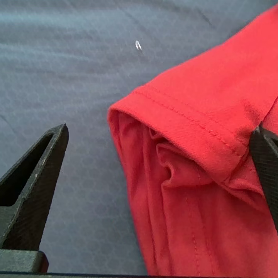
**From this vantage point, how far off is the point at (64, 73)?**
20.0 cm

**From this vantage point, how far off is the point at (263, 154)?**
10.9 cm

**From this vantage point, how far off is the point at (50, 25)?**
21.6 cm

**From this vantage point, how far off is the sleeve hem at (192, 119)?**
13.7 cm

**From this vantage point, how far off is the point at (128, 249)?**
15.8 cm

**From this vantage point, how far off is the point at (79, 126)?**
18.4 cm

